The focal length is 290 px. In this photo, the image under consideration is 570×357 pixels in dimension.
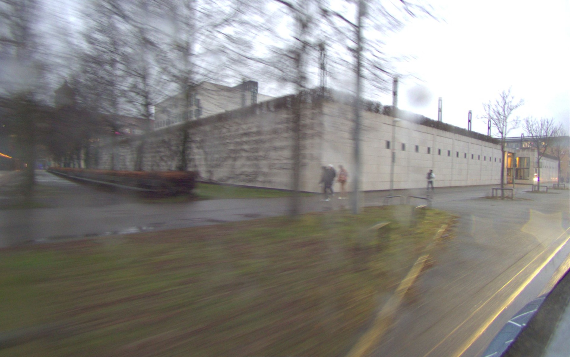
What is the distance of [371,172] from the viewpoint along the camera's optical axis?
68.3 feet

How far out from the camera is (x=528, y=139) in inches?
1110

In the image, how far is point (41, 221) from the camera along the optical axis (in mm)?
7198

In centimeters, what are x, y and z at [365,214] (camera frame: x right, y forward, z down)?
(262, 914, 116)

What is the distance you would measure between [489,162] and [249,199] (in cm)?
3820

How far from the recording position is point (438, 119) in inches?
1147

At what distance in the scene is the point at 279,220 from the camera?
7489 millimetres

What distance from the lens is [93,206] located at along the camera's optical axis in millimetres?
9617

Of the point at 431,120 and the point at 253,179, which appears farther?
the point at 431,120

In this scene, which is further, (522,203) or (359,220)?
(522,203)

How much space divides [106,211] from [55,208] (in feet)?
5.40

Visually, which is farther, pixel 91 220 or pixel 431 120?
pixel 431 120

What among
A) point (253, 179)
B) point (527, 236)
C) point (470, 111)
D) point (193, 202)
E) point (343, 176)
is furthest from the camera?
point (470, 111)

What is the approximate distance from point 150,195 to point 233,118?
14048 mm

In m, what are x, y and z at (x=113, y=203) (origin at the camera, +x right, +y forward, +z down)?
(-5.97, 10.48, 0.97)

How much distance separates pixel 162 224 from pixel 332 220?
14.2 feet

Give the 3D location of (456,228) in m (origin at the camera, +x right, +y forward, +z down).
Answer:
(4.53, 7.62, 1.34)

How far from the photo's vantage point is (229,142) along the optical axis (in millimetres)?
25837

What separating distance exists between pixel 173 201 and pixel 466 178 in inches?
1296

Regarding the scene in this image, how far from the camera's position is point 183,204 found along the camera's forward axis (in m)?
10.8

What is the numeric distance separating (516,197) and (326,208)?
580 inches

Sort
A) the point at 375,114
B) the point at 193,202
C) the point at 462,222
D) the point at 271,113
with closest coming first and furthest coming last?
the point at 271,113 → the point at 462,222 → the point at 193,202 → the point at 375,114

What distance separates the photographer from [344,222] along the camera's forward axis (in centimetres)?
766
